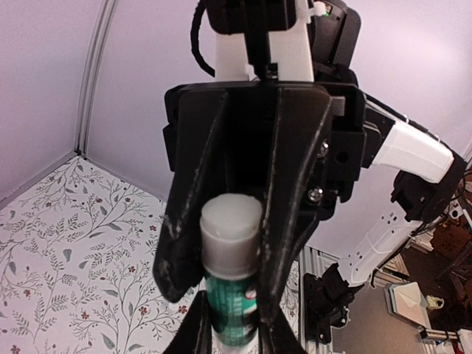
how much distance between gripper fingers and the glue stick located at (230, 220)
Give it in millimeters. 50 mm
